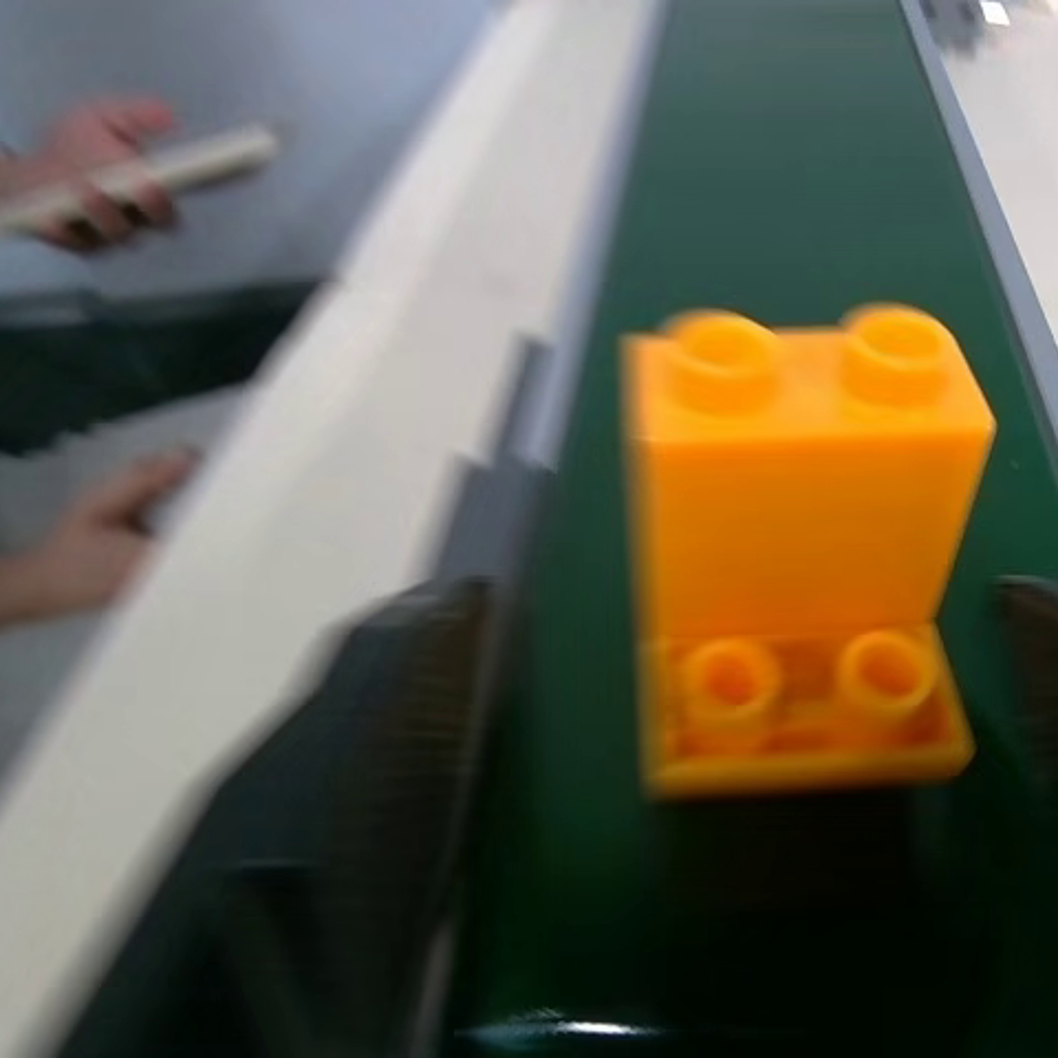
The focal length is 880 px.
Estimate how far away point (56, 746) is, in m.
0.181
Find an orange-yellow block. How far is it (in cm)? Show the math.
Location: (803, 541)
Edge pixels: (806, 327), (827, 787)
Apparent span = sqrt((827 - 806)^2 + (787 - 327)^2) = 460 px
True span ≈ 4.7 cm
Depth = focal length * true span / apparent span = 880 * 4.7 / 460 = 9.0 cm
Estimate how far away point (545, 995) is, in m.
0.082
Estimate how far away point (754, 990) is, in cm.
8.2
